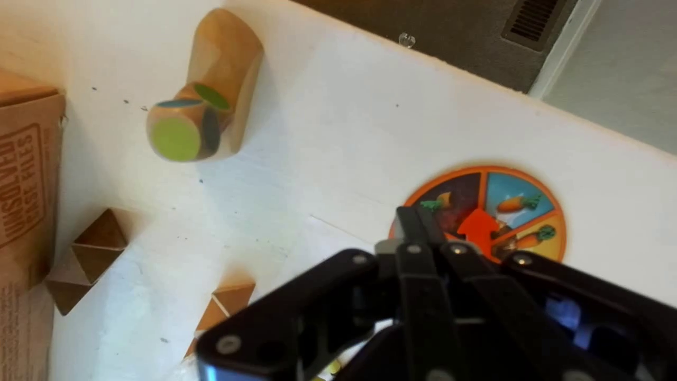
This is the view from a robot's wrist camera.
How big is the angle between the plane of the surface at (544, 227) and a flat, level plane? 3°
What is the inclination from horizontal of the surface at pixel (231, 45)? 61°
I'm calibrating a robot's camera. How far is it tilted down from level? 67°
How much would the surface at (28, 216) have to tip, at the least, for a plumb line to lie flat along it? 1°
